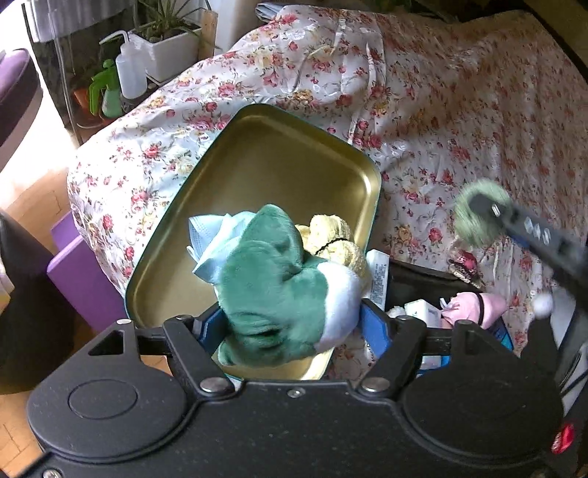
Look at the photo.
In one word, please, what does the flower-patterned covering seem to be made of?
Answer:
Fabric
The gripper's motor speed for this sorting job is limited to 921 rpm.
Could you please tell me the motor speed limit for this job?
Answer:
The motor speed limit is 921 rpm.
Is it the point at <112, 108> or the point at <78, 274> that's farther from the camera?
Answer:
the point at <112, 108>
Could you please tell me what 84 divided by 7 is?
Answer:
It is 12.
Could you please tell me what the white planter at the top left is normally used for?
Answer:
It is normally used for holding soil and growing a plant.
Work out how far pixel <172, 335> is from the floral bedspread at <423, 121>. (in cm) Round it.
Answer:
49 centimeters
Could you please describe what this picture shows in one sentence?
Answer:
A black robotic gripper holds a bundle of green and white soft material over an olive-coloured tray on a flower-patterned cloth, with another tray of small items to the right and potted plants in the background.
